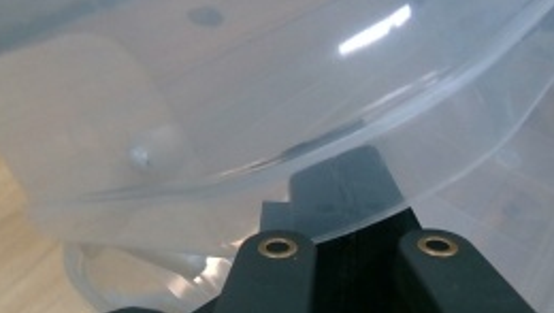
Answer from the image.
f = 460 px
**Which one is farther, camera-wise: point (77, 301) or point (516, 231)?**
point (516, 231)

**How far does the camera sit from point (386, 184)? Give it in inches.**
~3.6 inches

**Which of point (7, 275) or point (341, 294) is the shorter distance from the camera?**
point (341, 294)

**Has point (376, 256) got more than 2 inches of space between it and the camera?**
yes

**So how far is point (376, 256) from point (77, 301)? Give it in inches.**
~10.1 inches

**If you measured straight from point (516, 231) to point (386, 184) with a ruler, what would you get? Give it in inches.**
~12.3 inches

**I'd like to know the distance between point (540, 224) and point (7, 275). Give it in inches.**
~15.2 inches

